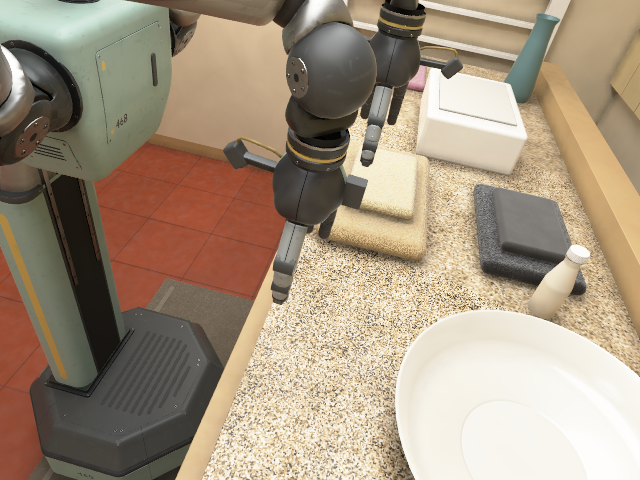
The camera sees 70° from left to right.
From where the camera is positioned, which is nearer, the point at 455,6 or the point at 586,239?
the point at 586,239

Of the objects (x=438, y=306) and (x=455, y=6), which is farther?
(x=455, y=6)

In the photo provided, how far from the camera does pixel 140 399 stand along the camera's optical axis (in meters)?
1.301

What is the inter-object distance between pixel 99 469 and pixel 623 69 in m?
2.473

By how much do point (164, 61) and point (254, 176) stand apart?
1854mm

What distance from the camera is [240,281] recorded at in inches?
80.81

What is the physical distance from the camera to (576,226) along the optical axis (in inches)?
45.74

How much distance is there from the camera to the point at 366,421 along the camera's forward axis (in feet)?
2.215

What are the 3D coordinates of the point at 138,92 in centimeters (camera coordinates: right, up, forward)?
(-31.8, 25.9, 79.8)

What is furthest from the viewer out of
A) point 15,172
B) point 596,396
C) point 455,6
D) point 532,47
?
point 455,6

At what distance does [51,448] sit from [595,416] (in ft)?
4.240

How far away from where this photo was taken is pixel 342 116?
392 millimetres

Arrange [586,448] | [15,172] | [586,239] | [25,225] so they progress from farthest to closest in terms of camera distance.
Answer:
[586,239] → [25,225] → [15,172] → [586,448]

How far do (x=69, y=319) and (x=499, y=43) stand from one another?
2.048m

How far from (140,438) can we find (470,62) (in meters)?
2.049

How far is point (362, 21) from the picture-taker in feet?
7.038

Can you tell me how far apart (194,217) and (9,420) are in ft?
3.878

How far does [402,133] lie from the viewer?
1429 mm

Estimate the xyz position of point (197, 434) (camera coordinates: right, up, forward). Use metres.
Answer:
(-0.190, -0.302, 0.705)

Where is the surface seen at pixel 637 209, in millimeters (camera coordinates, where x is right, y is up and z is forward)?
(775, 74, 1110)

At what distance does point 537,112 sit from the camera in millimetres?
1731

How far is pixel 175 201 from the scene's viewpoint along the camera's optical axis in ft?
7.957
